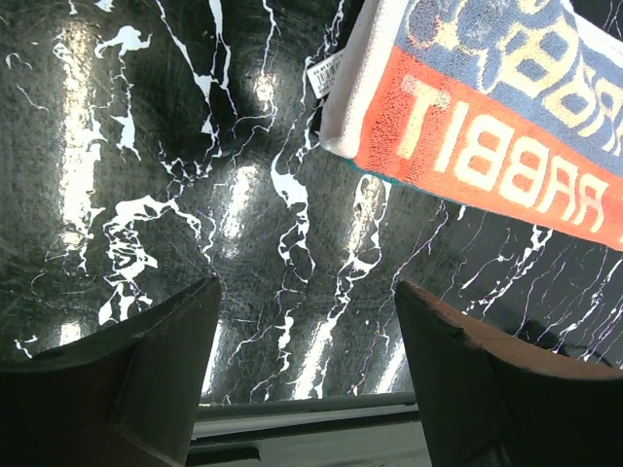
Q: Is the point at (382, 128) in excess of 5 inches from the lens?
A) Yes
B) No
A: A)
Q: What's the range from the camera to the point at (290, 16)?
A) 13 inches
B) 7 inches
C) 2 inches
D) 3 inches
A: B)
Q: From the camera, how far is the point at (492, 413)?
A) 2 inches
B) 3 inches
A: B)
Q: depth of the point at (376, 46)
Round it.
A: 7 inches
